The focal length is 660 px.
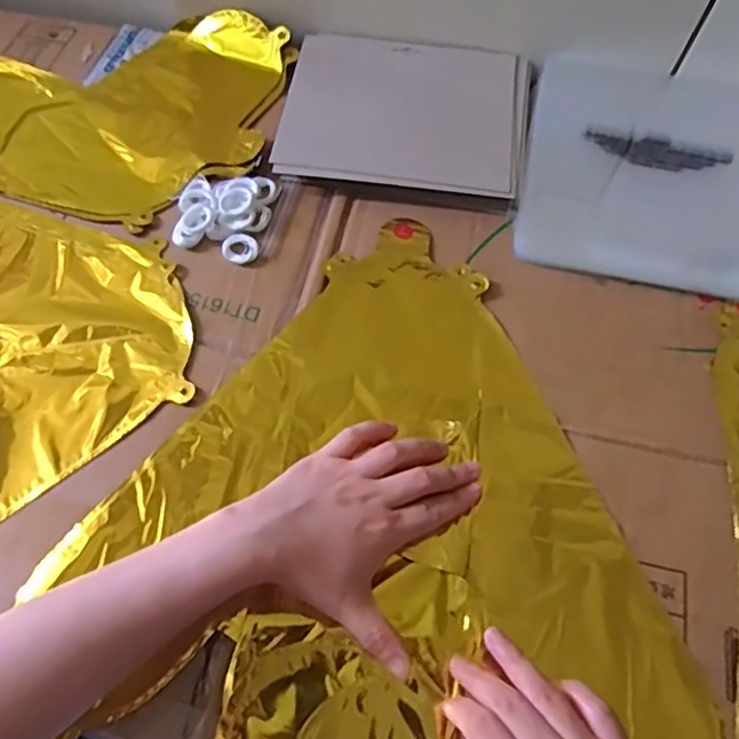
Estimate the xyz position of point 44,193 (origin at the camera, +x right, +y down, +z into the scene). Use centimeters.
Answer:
(-27.2, -14.6, 52.1)

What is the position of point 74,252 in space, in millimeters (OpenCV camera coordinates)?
(-231, -92, 494)

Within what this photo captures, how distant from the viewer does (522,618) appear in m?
0.406

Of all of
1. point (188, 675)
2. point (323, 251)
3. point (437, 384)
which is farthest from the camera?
point (323, 251)

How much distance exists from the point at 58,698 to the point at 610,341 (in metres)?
0.416

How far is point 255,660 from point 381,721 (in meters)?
0.078

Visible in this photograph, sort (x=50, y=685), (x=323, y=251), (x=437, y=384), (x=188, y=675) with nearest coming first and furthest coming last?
(x=50, y=685) → (x=188, y=675) → (x=437, y=384) → (x=323, y=251)

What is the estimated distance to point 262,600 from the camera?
1.348 ft

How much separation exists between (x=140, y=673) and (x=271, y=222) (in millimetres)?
331

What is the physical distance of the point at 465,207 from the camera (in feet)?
1.768

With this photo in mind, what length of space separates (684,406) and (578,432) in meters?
0.077

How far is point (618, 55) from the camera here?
626 millimetres

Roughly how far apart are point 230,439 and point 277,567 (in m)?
0.106

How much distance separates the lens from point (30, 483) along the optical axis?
0.415 metres

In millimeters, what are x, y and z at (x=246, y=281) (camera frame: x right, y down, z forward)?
(-96, -68, 498)

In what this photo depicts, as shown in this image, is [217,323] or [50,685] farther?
[217,323]

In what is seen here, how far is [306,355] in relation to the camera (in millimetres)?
471

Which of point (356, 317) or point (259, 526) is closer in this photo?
point (259, 526)

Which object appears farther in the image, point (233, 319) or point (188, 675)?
point (233, 319)

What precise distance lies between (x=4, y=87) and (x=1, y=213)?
0.155 metres

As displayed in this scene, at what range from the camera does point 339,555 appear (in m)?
0.382

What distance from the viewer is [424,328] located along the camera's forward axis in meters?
0.488

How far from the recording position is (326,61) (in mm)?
583
